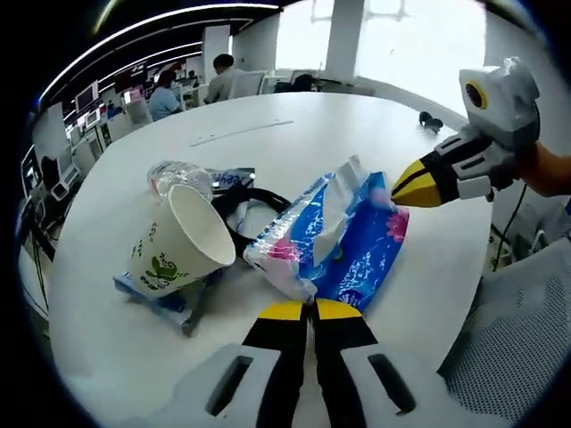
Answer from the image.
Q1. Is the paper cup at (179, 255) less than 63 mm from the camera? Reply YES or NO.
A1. NO

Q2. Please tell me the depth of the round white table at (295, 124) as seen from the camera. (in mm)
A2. 485 mm

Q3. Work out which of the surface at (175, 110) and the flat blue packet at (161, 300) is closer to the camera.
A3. The flat blue packet at (161, 300)

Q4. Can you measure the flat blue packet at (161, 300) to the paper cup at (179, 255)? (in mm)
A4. 75 mm

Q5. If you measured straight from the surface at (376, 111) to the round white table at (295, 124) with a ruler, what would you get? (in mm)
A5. 583 mm

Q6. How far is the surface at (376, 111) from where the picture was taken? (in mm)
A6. 804 mm

